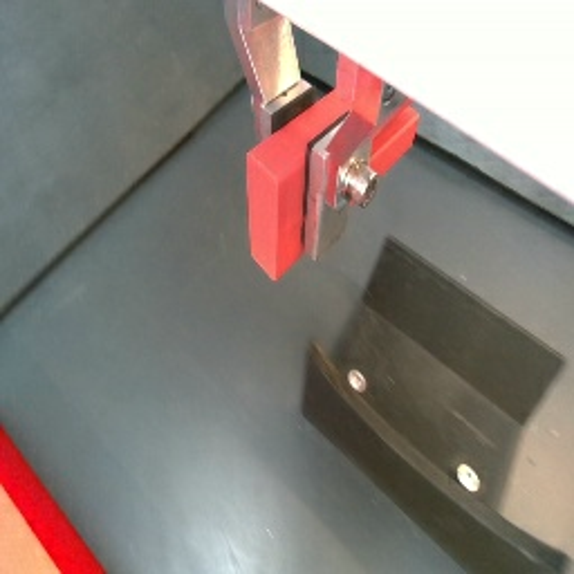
> What's the depth of the spot at (66,106) in this frame in inches?
11
> What's the depth of the spot at (355,149) in this frame in inches?
5
> What's the depth of the spot at (144,122) in this frame in inches?
12
